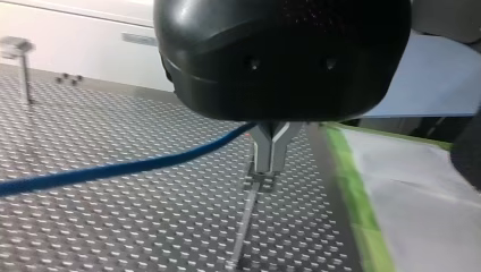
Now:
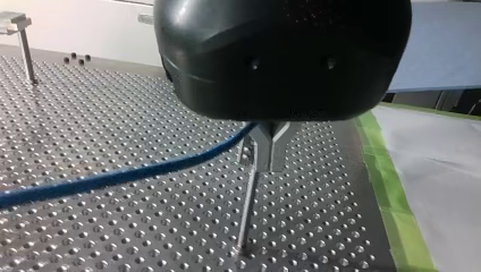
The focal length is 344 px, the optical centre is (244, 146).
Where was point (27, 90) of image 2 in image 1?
[24, 110]
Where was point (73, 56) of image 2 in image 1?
[65, 76]
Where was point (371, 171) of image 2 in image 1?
[345, 192]
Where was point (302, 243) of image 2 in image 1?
[289, 257]
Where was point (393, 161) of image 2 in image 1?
[363, 183]
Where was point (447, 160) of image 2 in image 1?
[409, 181]
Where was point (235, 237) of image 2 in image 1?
[229, 252]
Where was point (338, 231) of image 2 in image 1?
[320, 246]
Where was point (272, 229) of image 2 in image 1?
[262, 245]
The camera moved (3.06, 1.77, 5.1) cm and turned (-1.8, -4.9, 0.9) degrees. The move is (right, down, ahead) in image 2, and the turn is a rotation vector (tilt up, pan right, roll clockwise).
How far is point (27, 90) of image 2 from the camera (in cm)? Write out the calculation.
In image 1: (24, 110)
Lens distortion: small
Corrected for the turn = (24, 110) rotated by (1.8, 4.9, -0.9) degrees = (62, 104)
Shift in x = 62 - 27 = 35 px
Pixels from centre = 62 - 244 = -182 px
Depth = (focal length · move right - pixels from centre · move ahead) / shift = (344 · 3.06 - (-182) · 5.1) / 35 = (1052.64 - (-928.2)) / 35 = 1980.84 / 35 = 56.6 cm
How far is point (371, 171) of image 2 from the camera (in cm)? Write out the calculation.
In image 1: (345, 192)
Lens distortion: small
Corrected for the turn = (345, 192) rotated by (1.8, 4.9, -0.9) degrees = (378, 180)
Shift in y = 180 - 171 = 9 px, too small to triangulate
Depth ≈ 48.0 cm
